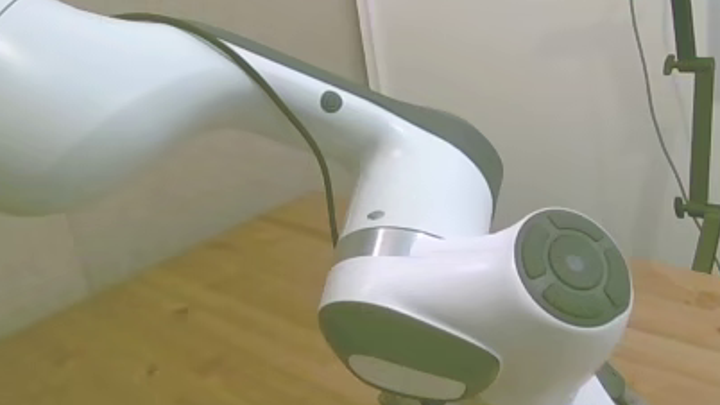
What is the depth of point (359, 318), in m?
0.390
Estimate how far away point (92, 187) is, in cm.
34.5
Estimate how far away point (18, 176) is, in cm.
32.1
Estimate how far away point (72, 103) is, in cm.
32.5
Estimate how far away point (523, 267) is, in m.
0.370
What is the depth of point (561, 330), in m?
0.368
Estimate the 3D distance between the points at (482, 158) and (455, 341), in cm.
12.8
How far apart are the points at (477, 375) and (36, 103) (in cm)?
26.4
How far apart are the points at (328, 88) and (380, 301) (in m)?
0.137
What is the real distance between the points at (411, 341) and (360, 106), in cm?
14.9
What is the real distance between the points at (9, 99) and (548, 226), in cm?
27.3
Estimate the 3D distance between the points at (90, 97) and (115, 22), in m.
0.056
